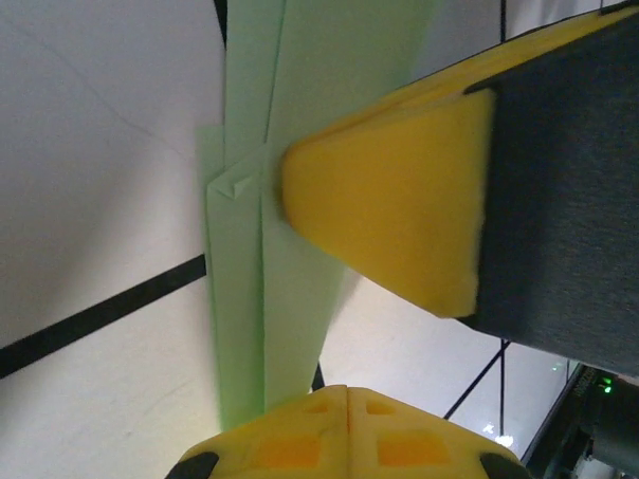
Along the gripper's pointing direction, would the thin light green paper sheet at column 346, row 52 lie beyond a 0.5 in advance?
yes
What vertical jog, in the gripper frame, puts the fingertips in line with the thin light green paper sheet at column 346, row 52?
up by 2.8 in
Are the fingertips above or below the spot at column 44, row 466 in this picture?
above
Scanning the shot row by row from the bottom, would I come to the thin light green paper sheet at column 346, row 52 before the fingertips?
no
